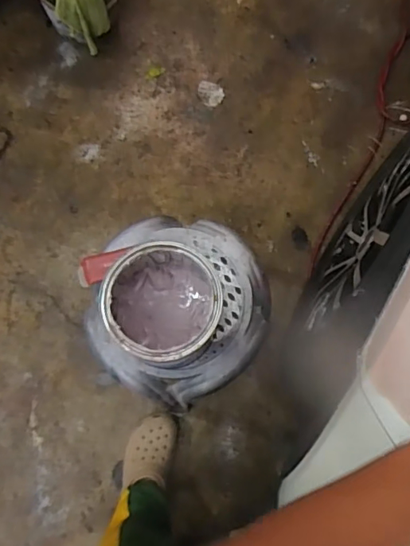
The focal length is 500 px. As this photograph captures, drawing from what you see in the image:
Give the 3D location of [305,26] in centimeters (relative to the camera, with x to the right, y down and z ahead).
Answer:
(32.2, -79.3, 153.3)

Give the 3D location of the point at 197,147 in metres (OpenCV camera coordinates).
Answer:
(-0.021, -0.368, 1.442)

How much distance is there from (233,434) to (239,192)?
646mm

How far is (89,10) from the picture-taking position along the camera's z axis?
1319 millimetres

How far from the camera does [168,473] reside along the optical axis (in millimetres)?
1263

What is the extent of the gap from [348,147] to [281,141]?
20.1 centimetres

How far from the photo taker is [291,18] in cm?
153.7

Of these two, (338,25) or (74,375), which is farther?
(338,25)

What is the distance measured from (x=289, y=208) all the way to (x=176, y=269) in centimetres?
63.7

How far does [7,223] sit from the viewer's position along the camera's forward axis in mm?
1385

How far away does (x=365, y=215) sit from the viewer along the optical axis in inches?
44.29

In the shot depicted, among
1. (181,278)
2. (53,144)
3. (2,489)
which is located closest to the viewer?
(181,278)

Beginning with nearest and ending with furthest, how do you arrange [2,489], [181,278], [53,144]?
1. [181,278]
2. [2,489]
3. [53,144]

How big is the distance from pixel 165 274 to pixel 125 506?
1.942 ft

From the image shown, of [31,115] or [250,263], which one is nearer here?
[250,263]

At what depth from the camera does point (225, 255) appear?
35.94 inches

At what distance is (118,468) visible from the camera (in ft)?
4.175

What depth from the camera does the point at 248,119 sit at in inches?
57.56

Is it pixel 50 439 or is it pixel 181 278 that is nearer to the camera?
pixel 181 278

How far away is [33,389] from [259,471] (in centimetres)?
60.2

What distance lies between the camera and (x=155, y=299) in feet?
2.782

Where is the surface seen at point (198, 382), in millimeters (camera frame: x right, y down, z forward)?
(-10, 188, 883)

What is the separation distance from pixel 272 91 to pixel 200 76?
0.750ft
